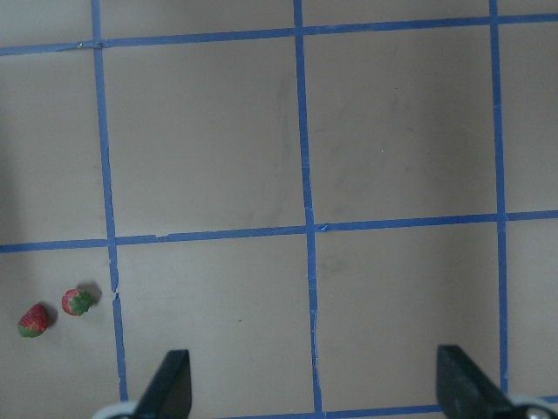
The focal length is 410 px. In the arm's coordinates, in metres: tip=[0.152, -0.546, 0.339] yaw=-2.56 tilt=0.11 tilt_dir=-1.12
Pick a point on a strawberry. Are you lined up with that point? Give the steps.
Strawberry: at (33, 323)
Where the gripper would land: (289, 259)
Offset right in the picture ≈ -0.303 m
Offset up in the picture ≈ -0.065 m
Picture right, in the arm's axes = (cos(yaw), sin(yaw)) = (cos(-2.56), sin(-2.56)) = (-0.836, -0.549)
Picture up, in the arm's axes = (-sin(yaw), cos(yaw)) = (0.549, -0.836)
Move = offset right × picture right + offset up × picture up = -0.303 × (-0.836, -0.549) + (-0.065) × (0.549, -0.836) = (0.218, 0.221) m
New position = tip + move = (0.152, -0.546) + (0.218, 0.221) = (0.370, -0.325) m
Length of the move = √(0.218² + 0.221²) = 0.310 m
Lined up (within 0.02 m)? 0.310 ≥ 0.02, so no
